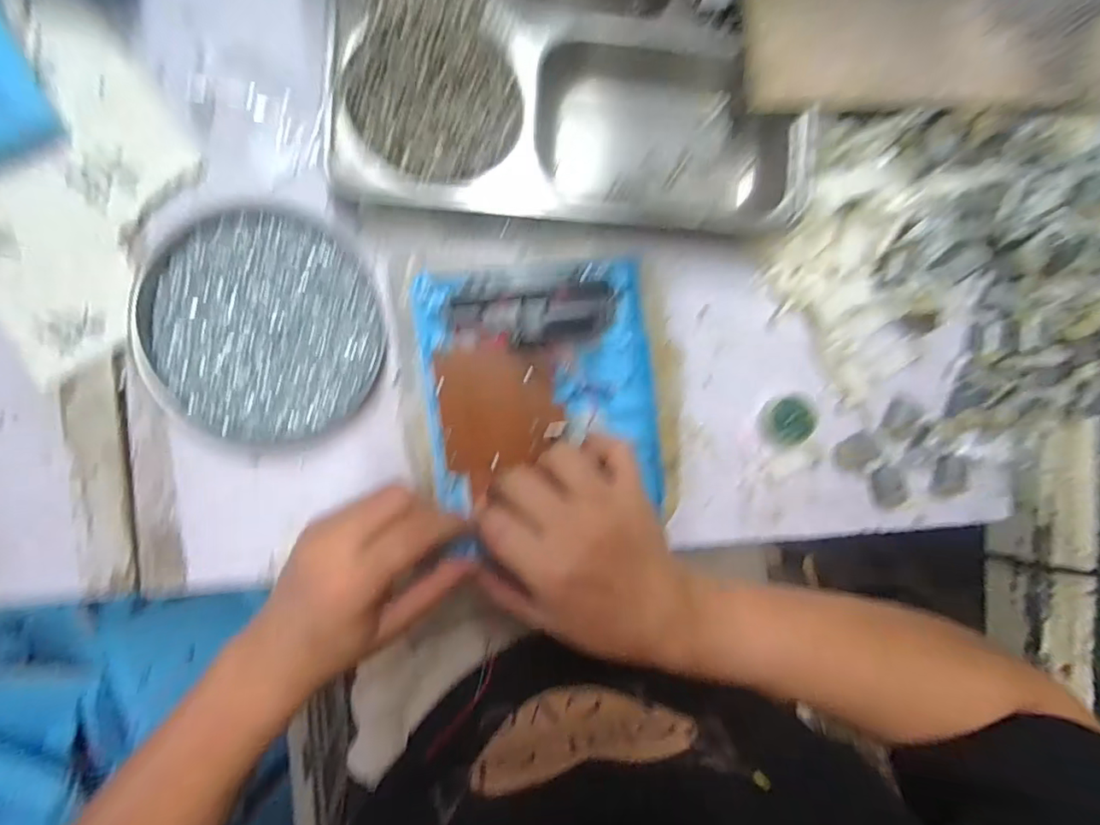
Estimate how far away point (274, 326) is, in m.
0.311
